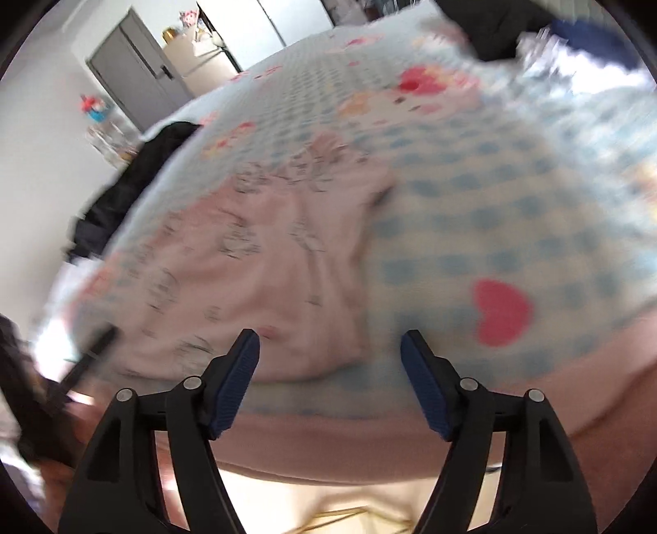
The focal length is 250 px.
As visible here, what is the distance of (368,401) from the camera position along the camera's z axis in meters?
0.100

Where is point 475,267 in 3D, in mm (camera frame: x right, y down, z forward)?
(79, 0, 119)

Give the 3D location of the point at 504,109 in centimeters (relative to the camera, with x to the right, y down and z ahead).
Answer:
(23.5, -21.0, 22.3)

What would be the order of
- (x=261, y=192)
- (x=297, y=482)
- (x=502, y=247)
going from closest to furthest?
1. (x=297, y=482)
2. (x=502, y=247)
3. (x=261, y=192)

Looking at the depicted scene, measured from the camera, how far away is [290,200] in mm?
172

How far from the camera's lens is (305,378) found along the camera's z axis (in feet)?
0.362

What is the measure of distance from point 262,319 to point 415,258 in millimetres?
87

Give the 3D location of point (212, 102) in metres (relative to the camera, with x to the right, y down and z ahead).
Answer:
(-0.259, -0.372, 0.438)

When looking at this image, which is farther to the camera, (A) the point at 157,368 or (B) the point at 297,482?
(A) the point at 157,368

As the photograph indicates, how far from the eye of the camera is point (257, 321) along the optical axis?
129 mm

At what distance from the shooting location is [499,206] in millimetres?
130

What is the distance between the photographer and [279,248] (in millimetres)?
148

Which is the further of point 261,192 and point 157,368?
point 261,192

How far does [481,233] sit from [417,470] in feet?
0.421

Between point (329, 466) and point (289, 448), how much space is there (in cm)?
2.1

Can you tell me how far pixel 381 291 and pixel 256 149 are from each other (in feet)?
0.659

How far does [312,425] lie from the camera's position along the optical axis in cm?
9.9

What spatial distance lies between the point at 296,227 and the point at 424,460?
146 mm

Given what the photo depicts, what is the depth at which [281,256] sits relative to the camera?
0.475ft

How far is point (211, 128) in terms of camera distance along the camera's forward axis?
319mm

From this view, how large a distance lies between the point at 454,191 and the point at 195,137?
0.367 metres

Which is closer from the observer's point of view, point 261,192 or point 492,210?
point 492,210

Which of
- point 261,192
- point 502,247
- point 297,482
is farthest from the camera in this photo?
point 261,192
